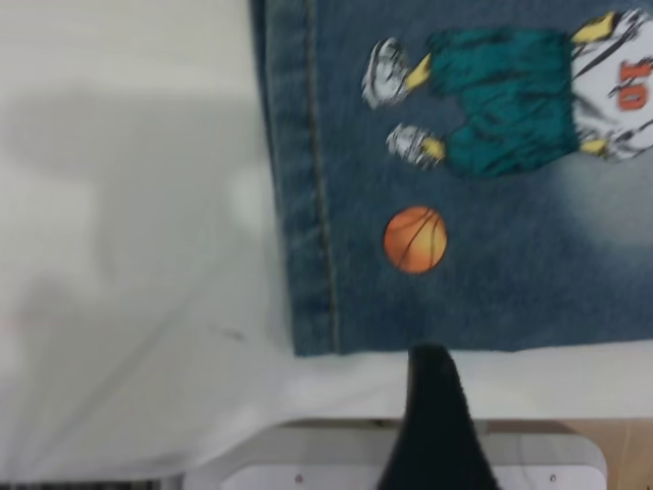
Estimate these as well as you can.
the printed leg near (418,147) span across: 0.6 inches.
the printed leg near (418,147) end-to-end length: 0.9 inches.
the printed leg near (418,147) camera distance: 10.0 inches.
